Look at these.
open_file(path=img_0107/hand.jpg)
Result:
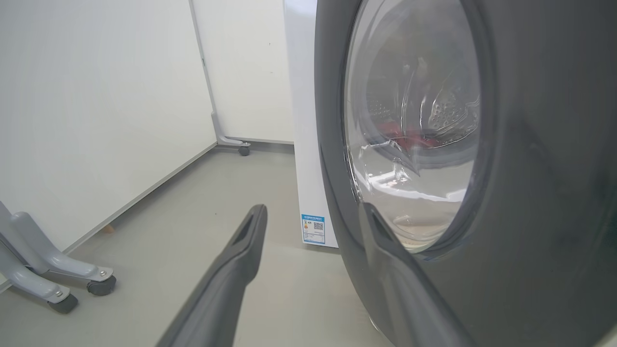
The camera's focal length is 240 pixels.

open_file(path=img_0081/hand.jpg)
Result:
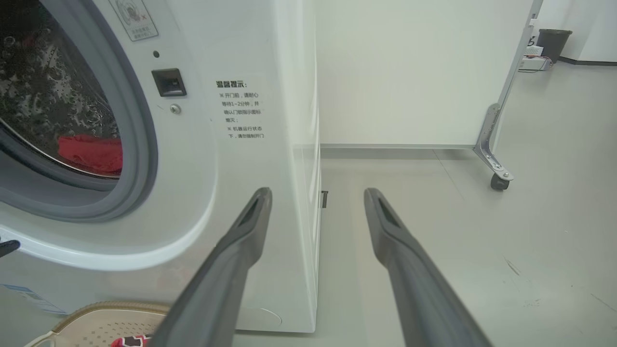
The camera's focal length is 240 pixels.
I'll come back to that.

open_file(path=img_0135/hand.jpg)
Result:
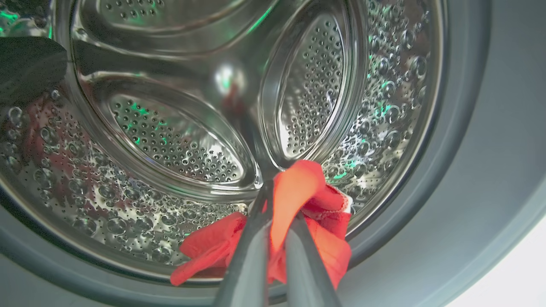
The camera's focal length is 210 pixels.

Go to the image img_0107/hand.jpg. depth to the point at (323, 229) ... 656 millimeters
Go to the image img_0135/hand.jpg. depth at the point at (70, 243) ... 146 millimeters
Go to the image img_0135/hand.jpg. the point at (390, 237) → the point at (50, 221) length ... 248 millimeters
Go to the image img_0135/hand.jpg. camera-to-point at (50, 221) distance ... 145 millimeters
